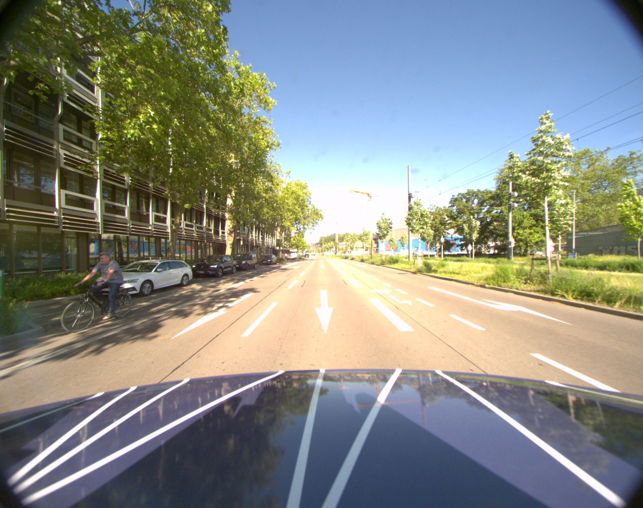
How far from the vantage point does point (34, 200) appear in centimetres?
1336

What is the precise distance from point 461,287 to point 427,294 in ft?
7.87

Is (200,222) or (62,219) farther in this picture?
(200,222)

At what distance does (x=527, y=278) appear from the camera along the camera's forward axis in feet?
29.1

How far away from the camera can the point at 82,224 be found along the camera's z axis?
15030 mm

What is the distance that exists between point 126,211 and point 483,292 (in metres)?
24.7

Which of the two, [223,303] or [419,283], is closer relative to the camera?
[223,303]

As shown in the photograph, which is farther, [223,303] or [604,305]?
[223,303]

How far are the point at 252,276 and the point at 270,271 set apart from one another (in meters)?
3.98

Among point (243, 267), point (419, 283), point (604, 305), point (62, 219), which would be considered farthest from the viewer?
point (243, 267)

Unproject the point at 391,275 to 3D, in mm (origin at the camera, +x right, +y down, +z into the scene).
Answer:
(4628, 1272, 15202)

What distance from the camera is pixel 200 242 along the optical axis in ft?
109

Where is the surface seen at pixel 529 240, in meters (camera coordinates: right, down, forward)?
(32.61, -2.54, 35.60)

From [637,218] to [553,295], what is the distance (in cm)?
3082

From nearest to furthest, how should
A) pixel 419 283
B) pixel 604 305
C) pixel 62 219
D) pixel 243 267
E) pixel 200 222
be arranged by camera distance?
pixel 604 305, pixel 419 283, pixel 62 219, pixel 243 267, pixel 200 222

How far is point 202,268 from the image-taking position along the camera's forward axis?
50.6 ft

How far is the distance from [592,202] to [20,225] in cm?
7432

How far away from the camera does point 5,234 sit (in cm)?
1464

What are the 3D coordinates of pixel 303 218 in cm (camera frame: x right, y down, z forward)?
(-380, -741, 4454)

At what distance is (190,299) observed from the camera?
9.25 m

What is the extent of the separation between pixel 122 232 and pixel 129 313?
1614 cm

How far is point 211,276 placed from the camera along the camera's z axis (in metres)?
15.6

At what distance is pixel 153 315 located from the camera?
6923mm
